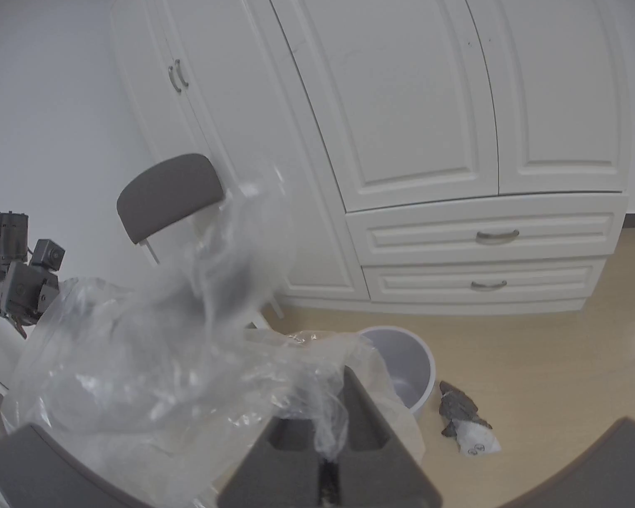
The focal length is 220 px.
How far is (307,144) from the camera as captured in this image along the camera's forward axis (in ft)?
1.719

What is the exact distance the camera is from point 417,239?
54.4 centimetres

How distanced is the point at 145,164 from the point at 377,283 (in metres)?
1.185

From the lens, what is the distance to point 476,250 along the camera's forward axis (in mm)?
486

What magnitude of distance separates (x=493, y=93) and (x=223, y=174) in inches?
31.03

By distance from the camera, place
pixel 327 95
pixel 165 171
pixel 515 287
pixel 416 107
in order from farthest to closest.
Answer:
pixel 165 171 > pixel 515 287 > pixel 327 95 > pixel 416 107

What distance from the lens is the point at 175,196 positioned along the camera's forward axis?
2.074ft

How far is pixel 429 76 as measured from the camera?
12.89 inches

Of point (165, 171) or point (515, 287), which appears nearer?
point (515, 287)

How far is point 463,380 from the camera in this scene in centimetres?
48.7

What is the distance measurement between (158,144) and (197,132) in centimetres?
28.5

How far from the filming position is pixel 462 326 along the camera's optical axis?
2.049ft

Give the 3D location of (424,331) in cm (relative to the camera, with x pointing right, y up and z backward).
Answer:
(37.1, -26.9, -67.3)

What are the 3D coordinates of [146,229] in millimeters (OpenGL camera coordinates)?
(-591, 83, -626)

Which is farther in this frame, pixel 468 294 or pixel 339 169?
pixel 468 294

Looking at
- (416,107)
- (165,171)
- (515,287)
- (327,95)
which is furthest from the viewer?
(165,171)

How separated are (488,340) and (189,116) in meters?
1.234

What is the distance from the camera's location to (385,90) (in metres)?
0.380

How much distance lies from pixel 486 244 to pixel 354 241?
367mm

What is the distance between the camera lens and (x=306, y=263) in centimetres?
79.1

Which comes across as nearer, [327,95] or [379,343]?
[327,95]

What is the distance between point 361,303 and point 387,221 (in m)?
0.380

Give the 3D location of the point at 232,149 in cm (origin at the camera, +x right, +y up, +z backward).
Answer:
(-27.0, 33.1, -61.7)
